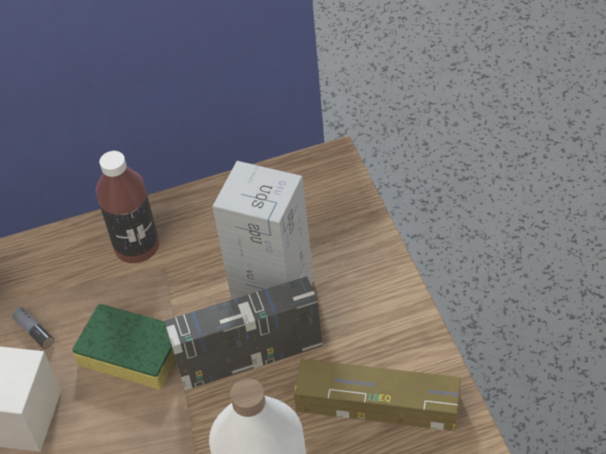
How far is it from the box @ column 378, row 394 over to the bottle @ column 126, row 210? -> In the real scene, the box @ column 378, row 394 and the bottle @ column 126, row 210 are separated by 0.39 m, point to point.
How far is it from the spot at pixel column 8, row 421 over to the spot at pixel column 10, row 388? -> In the real scene, the spot at pixel column 8, row 421 and the spot at pixel column 10, row 388 are separated by 0.04 m, point to point.
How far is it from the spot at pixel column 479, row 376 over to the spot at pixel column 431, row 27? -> In the real scene, the spot at pixel column 479, row 376 and the spot at pixel column 431, row 27 are separated by 1.00 m, point to point.
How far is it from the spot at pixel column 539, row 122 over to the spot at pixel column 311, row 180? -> In the real scene, the spot at pixel column 539, row 122 and the spot at pixel column 311, row 180 are separated by 1.22 m, point to point.
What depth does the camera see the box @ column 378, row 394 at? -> Seen from the camera, the box @ column 378, row 394 lies at a depth of 1.36 m.
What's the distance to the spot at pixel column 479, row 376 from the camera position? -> The image puts the spot at pixel column 479, row 376 at a depth of 2.30 m.
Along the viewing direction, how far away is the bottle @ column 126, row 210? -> The bottle @ column 126, row 210 appears at a camera distance of 1.47 m.
